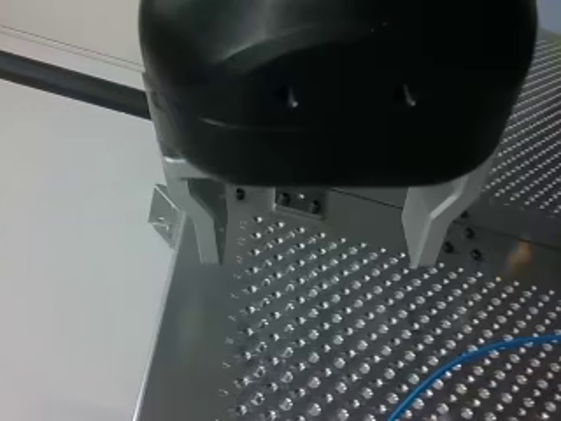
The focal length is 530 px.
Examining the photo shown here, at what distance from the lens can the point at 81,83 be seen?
589mm

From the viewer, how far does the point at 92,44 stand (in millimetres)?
644

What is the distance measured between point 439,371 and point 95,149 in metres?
0.38

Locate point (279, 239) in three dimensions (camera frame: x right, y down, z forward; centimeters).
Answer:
(-0.1, 2.5, 46.6)

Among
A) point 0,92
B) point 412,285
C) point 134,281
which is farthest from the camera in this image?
point 0,92

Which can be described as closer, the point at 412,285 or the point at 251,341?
the point at 251,341

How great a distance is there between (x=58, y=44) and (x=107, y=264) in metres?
0.32

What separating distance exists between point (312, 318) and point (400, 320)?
3.09 inches

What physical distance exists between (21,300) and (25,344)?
0.128ft

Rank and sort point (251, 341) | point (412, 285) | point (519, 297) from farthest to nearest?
point (519, 297) → point (412, 285) → point (251, 341)

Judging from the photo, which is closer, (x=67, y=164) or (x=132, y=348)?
(x=132, y=348)

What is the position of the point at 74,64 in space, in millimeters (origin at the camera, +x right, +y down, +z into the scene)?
(-232, -165, 608)

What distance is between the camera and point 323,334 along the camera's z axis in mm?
405

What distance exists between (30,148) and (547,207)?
1.878 ft

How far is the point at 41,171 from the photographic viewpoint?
1.605 feet

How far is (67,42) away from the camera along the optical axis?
2.072 ft

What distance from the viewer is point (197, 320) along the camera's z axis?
0.38m

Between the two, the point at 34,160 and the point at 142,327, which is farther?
the point at 34,160

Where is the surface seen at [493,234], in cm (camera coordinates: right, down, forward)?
(22.6, 2.5, 56.7)

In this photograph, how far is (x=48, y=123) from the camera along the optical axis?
21.19 inches

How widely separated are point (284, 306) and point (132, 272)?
13.2 centimetres

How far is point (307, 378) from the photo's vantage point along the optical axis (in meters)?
0.37

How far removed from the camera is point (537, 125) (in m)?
0.80
